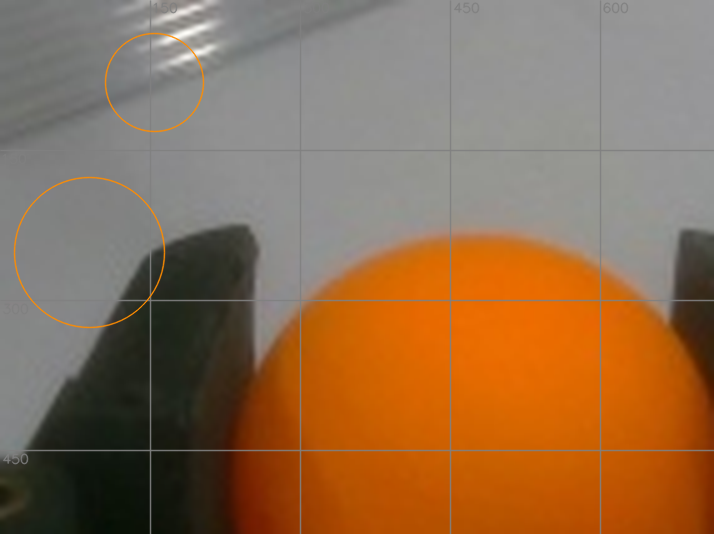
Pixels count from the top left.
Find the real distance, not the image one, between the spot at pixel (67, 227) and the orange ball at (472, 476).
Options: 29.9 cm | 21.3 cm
21.3 cm
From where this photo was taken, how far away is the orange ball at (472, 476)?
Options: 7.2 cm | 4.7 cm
7.2 cm
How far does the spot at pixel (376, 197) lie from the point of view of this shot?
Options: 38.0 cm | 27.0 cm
27.0 cm
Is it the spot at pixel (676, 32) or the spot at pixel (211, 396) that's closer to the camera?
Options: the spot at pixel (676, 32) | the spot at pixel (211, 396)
the spot at pixel (211, 396)
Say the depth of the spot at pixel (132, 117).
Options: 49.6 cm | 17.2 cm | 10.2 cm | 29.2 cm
29.2 cm
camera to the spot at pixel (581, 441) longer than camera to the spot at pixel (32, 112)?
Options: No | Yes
No
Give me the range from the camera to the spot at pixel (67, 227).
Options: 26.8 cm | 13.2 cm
26.8 cm
